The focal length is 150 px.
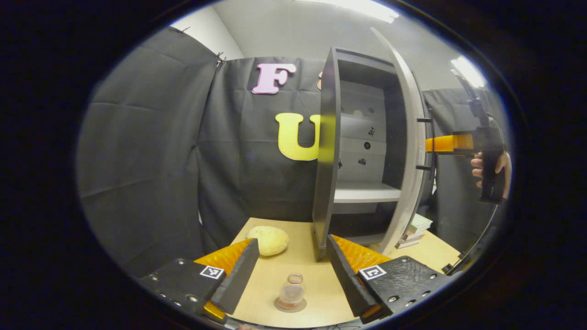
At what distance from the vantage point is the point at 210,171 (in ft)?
2.654

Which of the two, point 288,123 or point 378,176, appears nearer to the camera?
point 378,176

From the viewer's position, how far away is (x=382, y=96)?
652 millimetres

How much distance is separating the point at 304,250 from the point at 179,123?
0.989 metres

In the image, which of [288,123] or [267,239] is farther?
[288,123]

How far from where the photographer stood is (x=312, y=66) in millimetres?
840

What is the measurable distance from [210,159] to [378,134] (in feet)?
3.266

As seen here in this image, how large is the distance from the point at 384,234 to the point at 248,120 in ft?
3.283

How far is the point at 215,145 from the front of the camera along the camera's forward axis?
2.619 feet

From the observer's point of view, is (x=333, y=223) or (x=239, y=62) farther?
(x=239, y=62)

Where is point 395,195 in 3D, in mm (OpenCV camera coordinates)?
(409, 126, 470)

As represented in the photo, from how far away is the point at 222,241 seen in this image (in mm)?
892

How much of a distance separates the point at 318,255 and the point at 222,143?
0.850m

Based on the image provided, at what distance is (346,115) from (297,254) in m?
0.819

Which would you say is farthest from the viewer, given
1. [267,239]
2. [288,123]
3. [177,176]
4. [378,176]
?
[288,123]

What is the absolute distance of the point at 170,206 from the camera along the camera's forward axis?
544mm

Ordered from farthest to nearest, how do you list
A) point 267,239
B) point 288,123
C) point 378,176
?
point 288,123 > point 378,176 > point 267,239

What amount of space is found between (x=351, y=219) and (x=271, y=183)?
0.500 meters

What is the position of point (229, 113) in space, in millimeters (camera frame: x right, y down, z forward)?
(-389, -384, 802)

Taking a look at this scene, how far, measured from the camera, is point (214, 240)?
882 mm

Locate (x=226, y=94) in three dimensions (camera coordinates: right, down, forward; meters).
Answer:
(-0.435, -0.554, 0.785)

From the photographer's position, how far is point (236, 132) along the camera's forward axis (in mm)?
814

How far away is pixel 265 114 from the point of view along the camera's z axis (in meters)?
0.829
